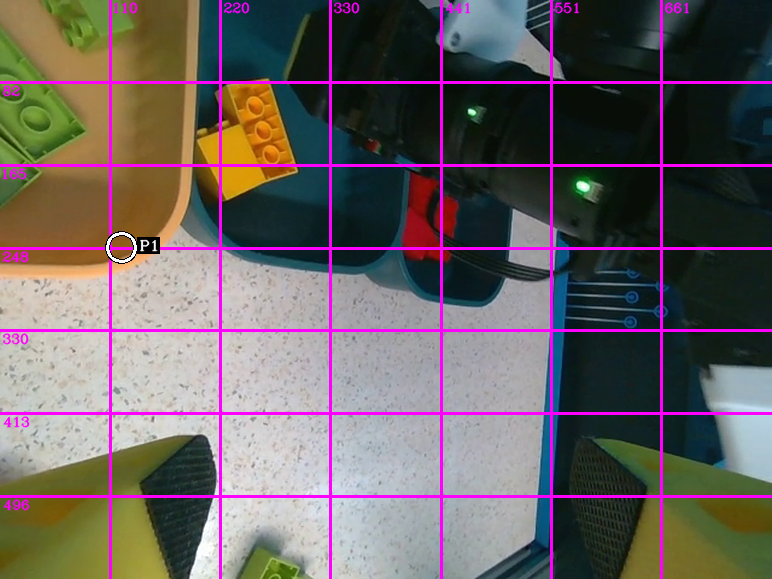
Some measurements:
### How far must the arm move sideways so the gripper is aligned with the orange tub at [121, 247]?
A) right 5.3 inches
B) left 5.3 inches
B

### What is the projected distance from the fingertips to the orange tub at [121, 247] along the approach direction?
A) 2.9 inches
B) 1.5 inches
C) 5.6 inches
C

